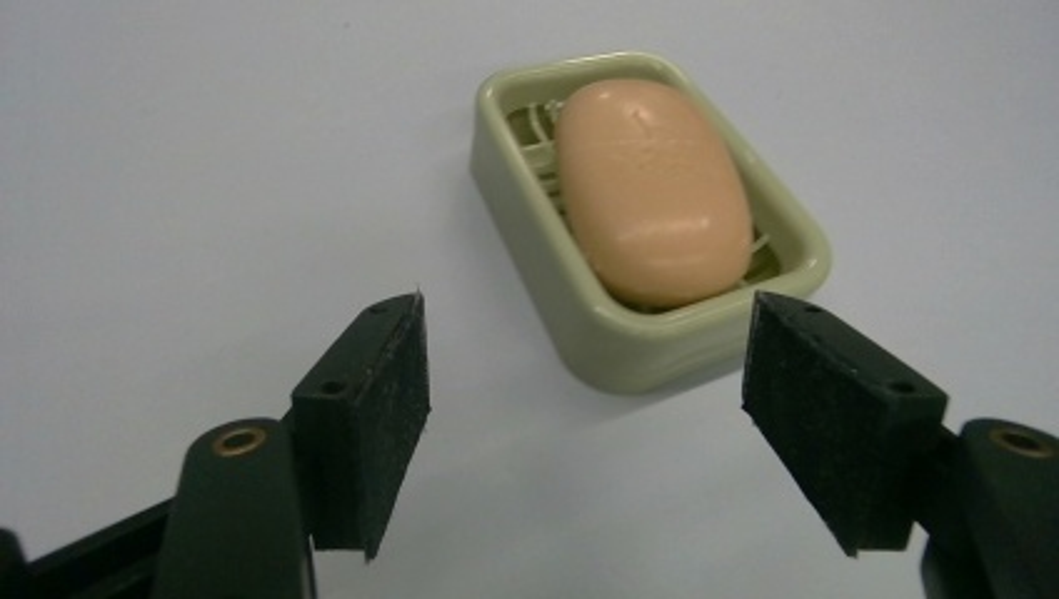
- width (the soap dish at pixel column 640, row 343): 8.9 centimetres.
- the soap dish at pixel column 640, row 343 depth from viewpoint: 14.5 centimetres.
